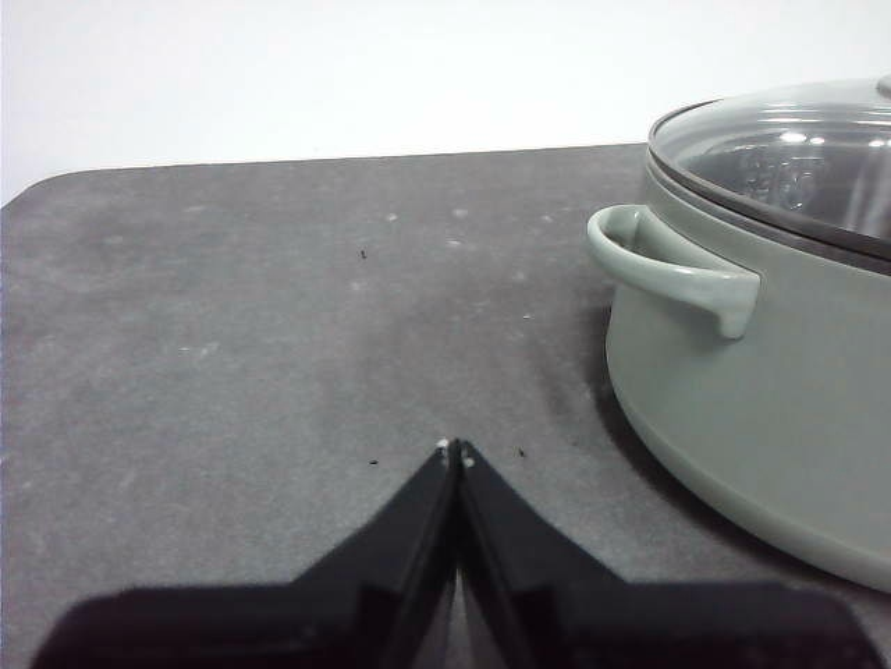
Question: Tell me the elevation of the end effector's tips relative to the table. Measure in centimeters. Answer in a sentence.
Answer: The drop is 12.0cm.

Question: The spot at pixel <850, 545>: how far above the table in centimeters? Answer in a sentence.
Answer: Its height is 3.8cm.

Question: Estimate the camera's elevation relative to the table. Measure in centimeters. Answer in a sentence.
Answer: The camera is at 21.3cm.

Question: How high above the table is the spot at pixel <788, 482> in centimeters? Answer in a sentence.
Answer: It's 5.2cm up.

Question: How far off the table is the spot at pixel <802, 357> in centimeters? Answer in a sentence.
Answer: It's 9.9cm up.

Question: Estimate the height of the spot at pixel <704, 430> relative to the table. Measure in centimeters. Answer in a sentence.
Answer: It's 5.4cm up.

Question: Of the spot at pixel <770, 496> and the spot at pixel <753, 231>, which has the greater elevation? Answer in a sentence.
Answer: It's the spot at pixel <753, 231>.

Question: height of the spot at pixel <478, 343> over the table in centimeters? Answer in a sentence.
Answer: It's 0.0cm up.

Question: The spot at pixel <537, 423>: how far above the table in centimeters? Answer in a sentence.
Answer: It's 0.0cm up.

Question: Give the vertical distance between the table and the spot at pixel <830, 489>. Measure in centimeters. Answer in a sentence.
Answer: It's 5.7cm up.

